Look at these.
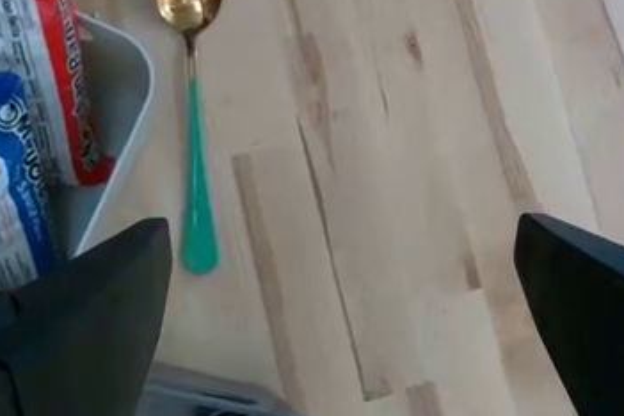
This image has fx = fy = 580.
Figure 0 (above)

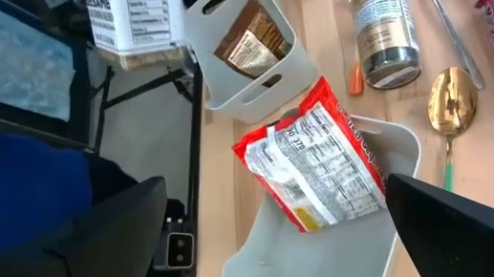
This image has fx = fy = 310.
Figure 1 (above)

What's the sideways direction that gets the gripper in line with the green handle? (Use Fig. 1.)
Right
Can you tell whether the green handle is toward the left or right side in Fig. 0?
Left
